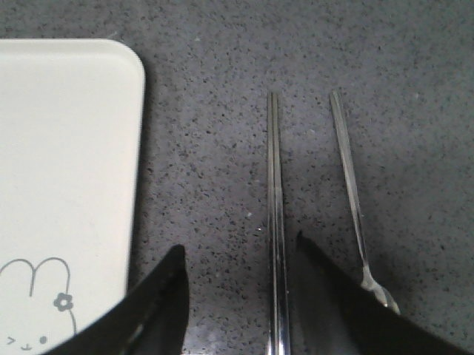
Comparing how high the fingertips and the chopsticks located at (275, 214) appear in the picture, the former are lower.
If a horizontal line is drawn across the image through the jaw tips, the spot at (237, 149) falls above it.
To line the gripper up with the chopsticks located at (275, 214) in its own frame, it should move 2.4 cm right and 4.4 cm down.
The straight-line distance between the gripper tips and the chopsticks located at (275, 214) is 13.1 cm.
